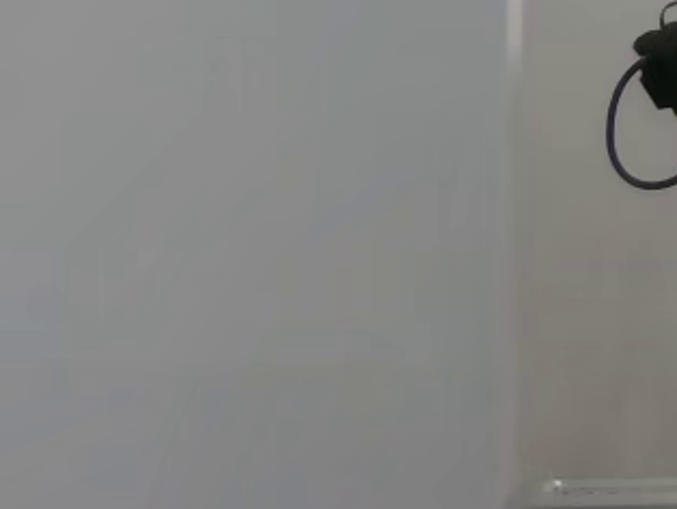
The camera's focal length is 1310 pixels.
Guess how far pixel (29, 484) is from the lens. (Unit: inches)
33.1 in
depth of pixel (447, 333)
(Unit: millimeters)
820 mm
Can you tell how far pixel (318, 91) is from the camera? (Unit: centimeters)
84.5 cm
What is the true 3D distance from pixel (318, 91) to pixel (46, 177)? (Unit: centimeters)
18.3 cm
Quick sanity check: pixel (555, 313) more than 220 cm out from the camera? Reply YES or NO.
NO
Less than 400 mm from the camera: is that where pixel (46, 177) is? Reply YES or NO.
NO
